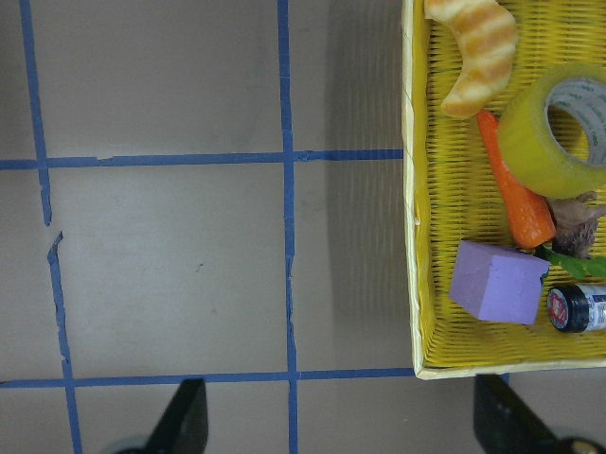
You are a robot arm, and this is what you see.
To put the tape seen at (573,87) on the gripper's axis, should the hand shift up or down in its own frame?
up
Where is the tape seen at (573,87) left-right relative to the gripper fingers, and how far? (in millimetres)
right by 222 millimetres
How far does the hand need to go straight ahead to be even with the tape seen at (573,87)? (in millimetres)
244 millimetres
